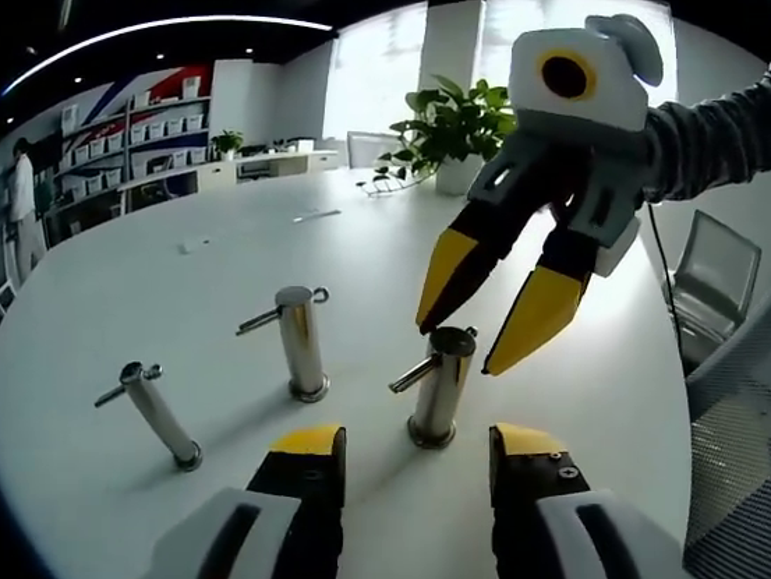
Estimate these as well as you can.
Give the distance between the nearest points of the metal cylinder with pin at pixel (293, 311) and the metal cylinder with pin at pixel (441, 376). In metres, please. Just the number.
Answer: 0.043
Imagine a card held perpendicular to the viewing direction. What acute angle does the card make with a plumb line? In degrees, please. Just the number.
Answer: 29
